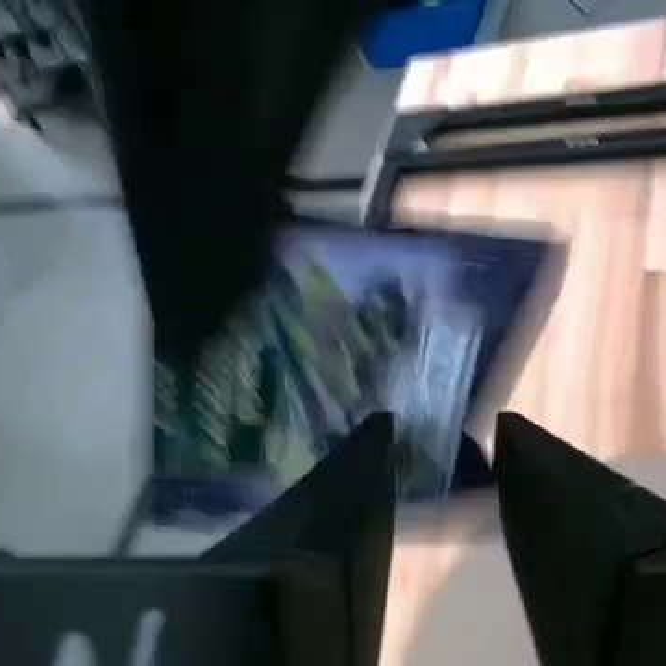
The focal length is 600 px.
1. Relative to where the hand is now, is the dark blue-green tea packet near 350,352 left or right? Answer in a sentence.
To line up with the dark blue-green tea packet near 350,352, the gripper must shift left.
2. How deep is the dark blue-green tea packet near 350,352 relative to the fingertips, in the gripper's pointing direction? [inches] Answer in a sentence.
Counting only the direction the gripper points, the dark blue-green tea packet near 350,352 is ahead of the jaw tips by 0.4 inches.
